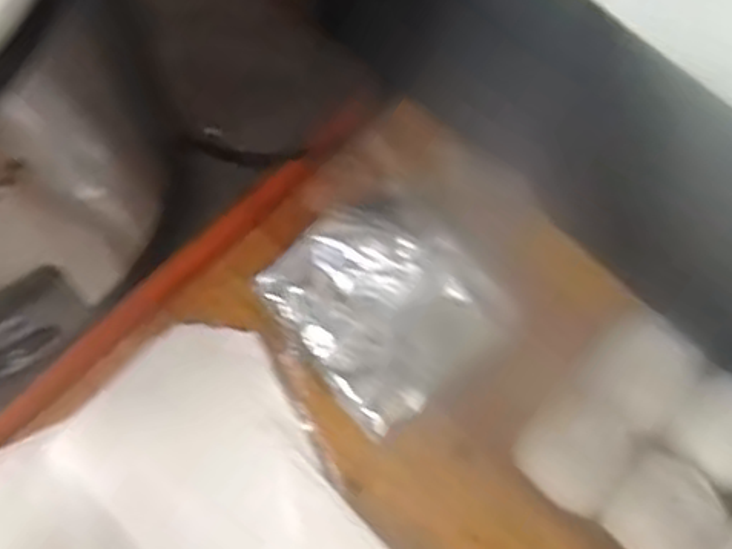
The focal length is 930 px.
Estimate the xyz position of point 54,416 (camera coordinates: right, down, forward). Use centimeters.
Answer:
(-24.7, 11.3, 73.6)

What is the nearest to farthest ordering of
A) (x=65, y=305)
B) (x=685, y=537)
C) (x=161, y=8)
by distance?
(x=65, y=305) < (x=685, y=537) < (x=161, y=8)

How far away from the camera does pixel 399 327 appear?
2.493ft

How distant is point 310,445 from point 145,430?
130mm

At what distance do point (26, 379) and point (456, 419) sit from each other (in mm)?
327

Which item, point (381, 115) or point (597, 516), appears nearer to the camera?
point (597, 516)

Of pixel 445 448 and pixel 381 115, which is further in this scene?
pixel 381 115

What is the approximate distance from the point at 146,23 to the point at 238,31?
8.3cm

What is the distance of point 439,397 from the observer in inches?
29.17

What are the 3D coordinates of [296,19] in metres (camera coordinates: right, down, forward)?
(-0.062, -0.231, 0.835)

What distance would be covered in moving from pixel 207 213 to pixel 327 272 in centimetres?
10.9

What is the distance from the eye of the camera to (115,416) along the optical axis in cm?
72.6

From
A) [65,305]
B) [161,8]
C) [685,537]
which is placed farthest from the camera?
[161,8]

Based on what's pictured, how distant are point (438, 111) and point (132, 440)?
39.5cm

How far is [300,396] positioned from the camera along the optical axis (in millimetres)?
745

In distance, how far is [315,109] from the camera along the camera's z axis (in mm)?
826

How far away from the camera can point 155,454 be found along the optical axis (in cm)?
72.5

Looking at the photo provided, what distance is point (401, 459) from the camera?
73.5cm

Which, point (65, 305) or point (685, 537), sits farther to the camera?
point (685, 537)

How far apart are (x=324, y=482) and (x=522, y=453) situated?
0.507 ft

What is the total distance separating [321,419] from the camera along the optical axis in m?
0.74

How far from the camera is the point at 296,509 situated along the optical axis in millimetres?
720

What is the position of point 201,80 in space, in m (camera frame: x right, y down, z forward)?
(-0.140, -0.165, 0.786)
